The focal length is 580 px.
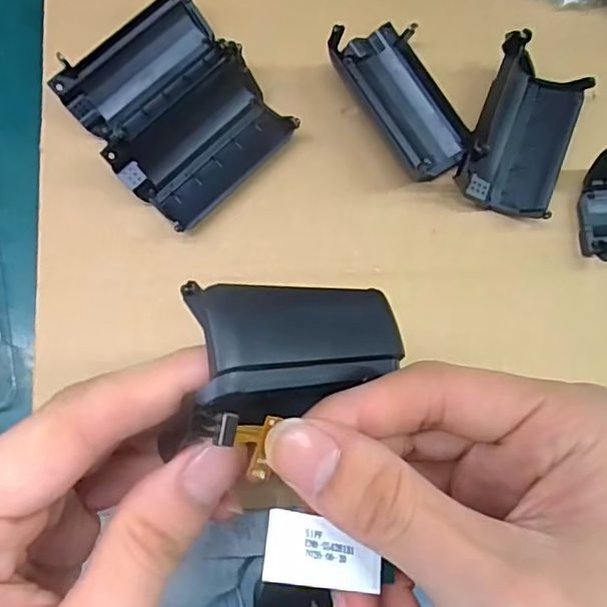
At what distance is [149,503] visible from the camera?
13.9 cm

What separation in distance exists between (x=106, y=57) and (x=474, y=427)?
0.214 m

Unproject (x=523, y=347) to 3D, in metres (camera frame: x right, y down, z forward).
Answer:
(0.097, 0.019, 0.257)

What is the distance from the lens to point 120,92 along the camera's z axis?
257 mm

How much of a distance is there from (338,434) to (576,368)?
0.161 m

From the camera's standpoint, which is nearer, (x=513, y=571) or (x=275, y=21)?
(x=513, y=571)

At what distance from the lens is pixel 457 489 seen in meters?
0.173

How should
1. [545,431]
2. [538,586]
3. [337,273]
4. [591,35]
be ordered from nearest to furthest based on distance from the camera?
[538,586] → [545,431] → [337,273] → [591,35]

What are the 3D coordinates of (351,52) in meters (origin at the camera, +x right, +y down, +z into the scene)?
(0.022, -0.114, 0.264)

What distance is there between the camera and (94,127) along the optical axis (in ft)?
0.832

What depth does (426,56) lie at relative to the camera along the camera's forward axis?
0.916ft

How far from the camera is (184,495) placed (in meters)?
0.142

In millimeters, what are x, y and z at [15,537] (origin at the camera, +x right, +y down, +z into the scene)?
(-62, 50, 125)

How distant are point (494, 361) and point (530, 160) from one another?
0.092 meters

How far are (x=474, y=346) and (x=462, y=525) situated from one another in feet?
0.447

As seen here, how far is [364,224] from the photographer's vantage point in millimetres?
258

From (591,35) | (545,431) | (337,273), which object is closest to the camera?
(545,431)

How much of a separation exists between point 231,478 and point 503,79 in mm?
204

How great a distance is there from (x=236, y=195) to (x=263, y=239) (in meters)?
0.023

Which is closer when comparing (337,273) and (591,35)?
(337,273)

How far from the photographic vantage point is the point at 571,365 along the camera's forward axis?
0.255 m

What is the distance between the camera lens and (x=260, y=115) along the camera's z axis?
0.854 ft

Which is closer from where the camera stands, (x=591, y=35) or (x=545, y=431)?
(x=545, y=431)
